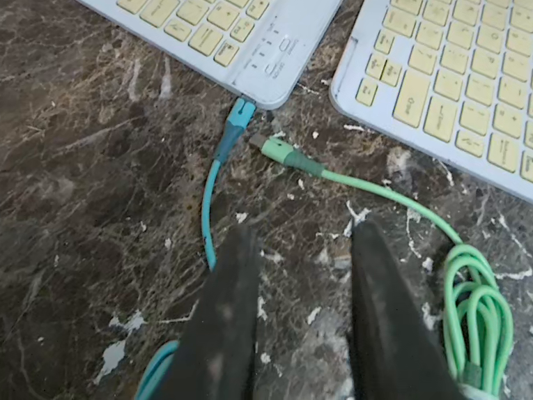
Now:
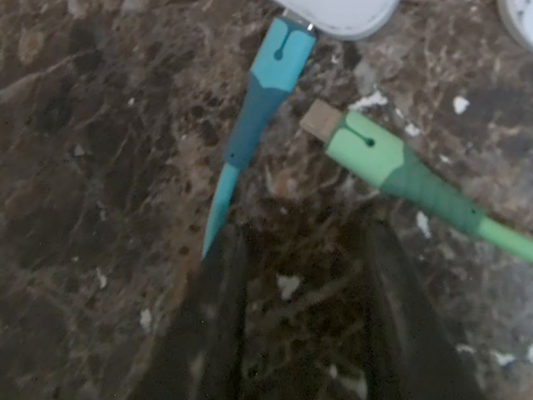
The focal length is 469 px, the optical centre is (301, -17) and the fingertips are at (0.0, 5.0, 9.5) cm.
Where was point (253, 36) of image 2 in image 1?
[226, 108]
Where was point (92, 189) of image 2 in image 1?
[140, 182]
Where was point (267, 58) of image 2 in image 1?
[235, 114]
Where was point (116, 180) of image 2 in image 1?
[153, 177]
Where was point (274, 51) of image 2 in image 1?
[238, 111]
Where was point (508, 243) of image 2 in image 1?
[334, 178]
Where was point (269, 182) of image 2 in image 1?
[232, 172]
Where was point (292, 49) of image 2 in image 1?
[246, 110]
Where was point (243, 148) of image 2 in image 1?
[222, 154]
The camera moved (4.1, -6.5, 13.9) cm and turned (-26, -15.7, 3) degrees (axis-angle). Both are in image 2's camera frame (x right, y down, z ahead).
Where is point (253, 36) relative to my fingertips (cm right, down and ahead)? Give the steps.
Match in image 1: (226, 108)
Lens distortion: small, but non-square pixels can throw off triangulation
Depth by eye ≈ 11.2 cm
Right of the camera = (x - centre x) · depth / focal length = (253 - 301) · 11.2 / 469 = -1.1 cm
Down from the camera = (y - centre y) · depth / focal length = (36 - (-17)) · 11.2 / 469 = 1.3 cm
Offset = (right, down, depth) - fingertips = (-1.1, 1.3, 11.2) - (0.0, 5.0, 9.5) = (-1.1, -3.7, 1.7) cm
Is that point where the fingertips would close? no
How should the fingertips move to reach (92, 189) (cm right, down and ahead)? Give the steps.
Match in image 1: (140, 182)
Lens distortion: small
With the camera's turn undone = (140, 182) rotated by (26, 15.7, -3) degrees = (287, -43)
Parallax in y = -43 - 189 = -232 px
Pixels from centre = -43 - (-17) = -26 px
Depth = (focal length · move down - pixels from centre · move ahead) / parallax = (469 · (-6.5) - (-26) · 13.9) / (-232) = (-3048.5 - (-361.4)) / (-232) = -2687.1 / (-232) = 11.6 cm
Right of the camera ≈ -5.2 cm
Down from the camera ≈ 4.8 cm
Offset = (right, down, depth) - fingertips = (-5.2, 4.8, 11.6) - (0.0, 5.0, 9.5) = (-5.2, -0.2, 2.1) cm
Is that point where the fingertips would close? no
